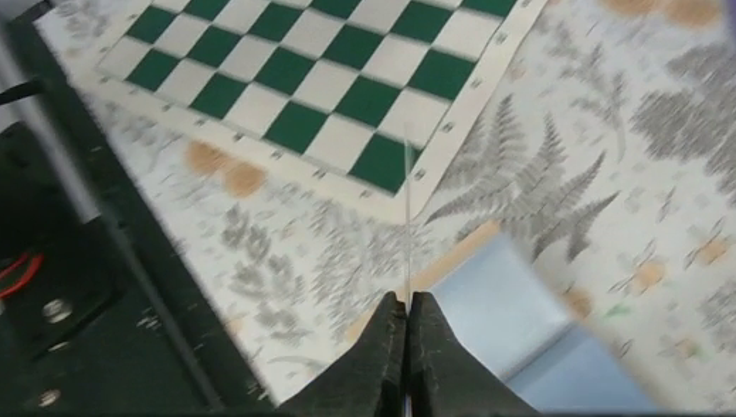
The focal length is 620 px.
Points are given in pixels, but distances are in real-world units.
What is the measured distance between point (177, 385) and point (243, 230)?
0.10 meters

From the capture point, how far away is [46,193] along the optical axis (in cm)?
43.3

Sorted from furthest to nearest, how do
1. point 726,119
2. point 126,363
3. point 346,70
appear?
1. point 346,70
2. point 126,363
3. point 726,119

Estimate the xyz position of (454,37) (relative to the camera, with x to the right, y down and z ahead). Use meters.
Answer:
(0.060, -0.116, 0.419)

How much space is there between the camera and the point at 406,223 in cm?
36.3

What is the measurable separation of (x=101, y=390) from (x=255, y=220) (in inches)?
5.31

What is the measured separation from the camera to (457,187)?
1.196ft

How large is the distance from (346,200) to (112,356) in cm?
17.0

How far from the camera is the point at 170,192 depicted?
0.43 metres

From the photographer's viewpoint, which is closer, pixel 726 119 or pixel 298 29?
pixel 726 119

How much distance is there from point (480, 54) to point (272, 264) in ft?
0.63

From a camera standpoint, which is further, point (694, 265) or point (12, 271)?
point (12, 271)

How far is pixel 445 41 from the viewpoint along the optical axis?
0.42 metres

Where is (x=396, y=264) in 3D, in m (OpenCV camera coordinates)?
(0.017, 0.032, 0.353)

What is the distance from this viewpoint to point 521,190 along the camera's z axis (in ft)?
1.15

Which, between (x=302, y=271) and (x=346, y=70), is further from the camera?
(x=346, y=70)

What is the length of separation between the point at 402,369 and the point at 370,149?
303mm

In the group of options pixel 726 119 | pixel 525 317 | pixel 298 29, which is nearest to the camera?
pixel 525 317

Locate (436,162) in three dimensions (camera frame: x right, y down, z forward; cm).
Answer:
(4.2, -2.8, 37.6)

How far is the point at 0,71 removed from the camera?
54.7cm

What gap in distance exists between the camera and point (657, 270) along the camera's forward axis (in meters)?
0.31

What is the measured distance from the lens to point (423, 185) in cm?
37.1

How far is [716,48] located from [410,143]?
19.4cm
